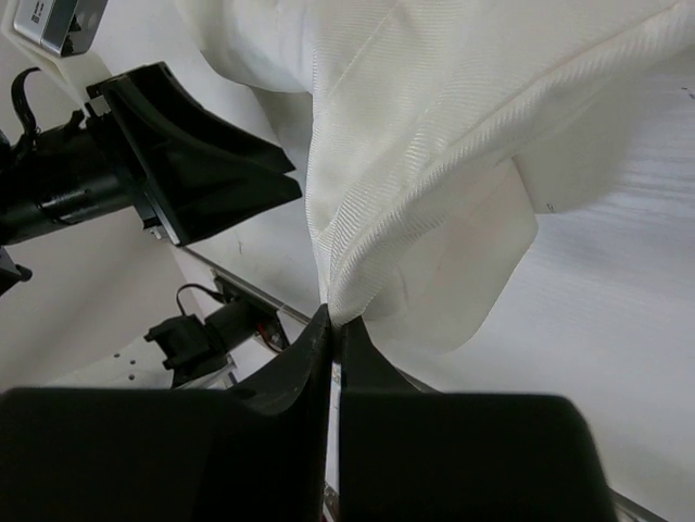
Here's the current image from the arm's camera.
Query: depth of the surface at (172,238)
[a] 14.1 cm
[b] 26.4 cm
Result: [b]
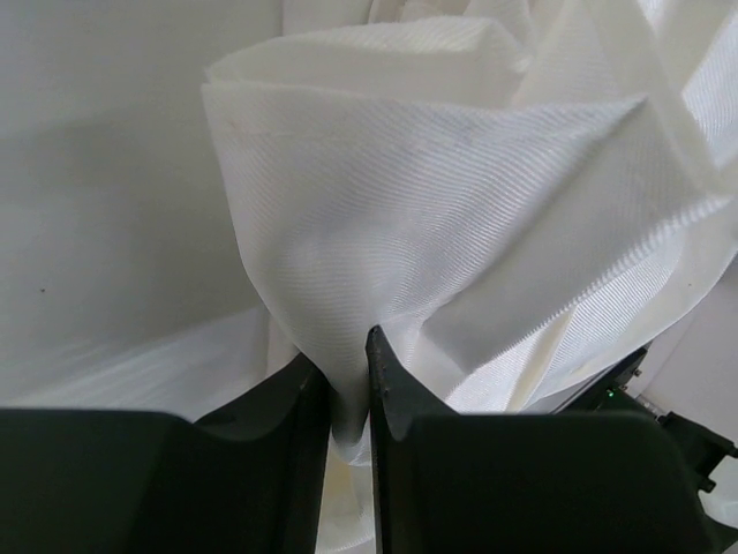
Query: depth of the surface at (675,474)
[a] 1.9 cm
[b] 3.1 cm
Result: [b]
